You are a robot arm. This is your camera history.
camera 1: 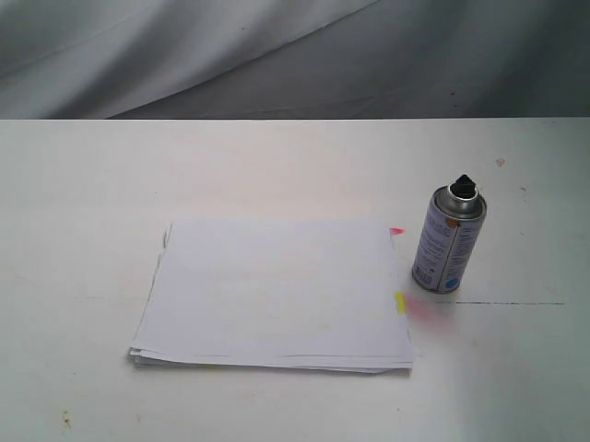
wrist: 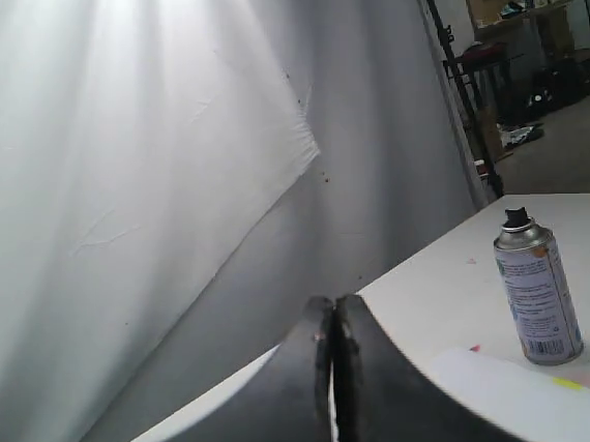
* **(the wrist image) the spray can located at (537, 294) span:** 0.17 meters.
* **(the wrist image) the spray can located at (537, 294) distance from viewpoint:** 0.50 meters.
